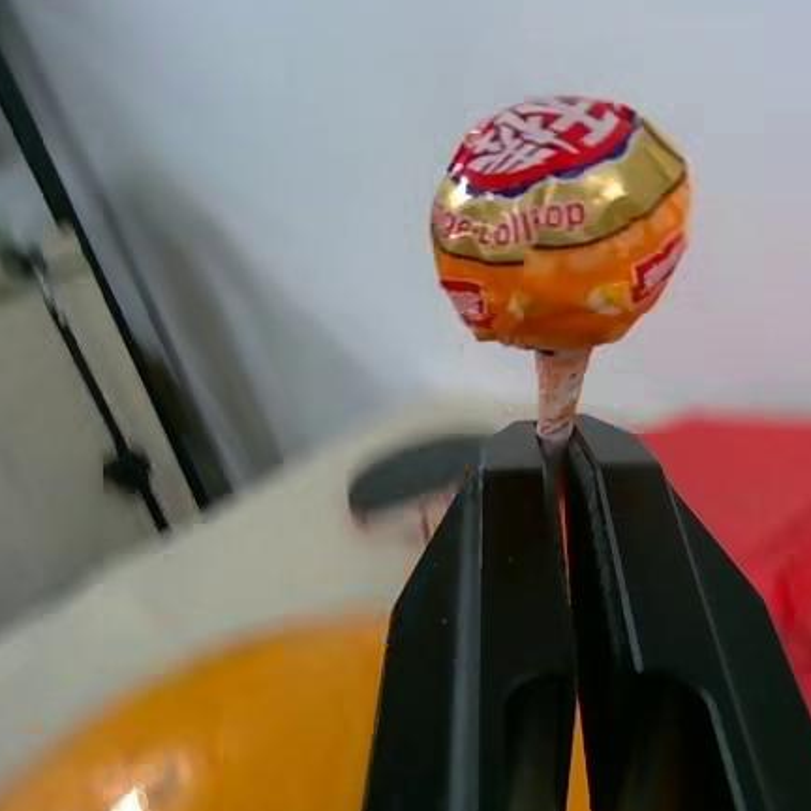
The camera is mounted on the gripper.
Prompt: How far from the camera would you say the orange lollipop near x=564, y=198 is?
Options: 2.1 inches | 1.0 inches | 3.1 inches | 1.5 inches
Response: 3.1 inches

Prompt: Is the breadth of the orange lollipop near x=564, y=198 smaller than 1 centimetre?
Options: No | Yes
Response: No

